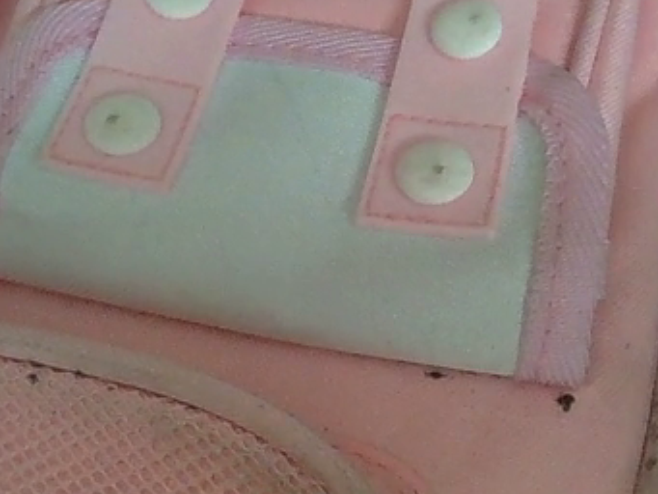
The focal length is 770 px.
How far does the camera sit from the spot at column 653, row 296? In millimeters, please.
It's about 137 millimeters away.
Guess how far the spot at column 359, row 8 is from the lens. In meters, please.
Approximately 0.160 meters.
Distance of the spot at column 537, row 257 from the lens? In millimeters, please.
Close to 137 millimeters.
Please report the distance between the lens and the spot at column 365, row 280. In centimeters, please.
I'd say 13.8 centimeters.
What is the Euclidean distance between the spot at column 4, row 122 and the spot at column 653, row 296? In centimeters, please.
roughly 12.6 centimeters
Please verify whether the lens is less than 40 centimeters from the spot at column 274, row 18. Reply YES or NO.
YES
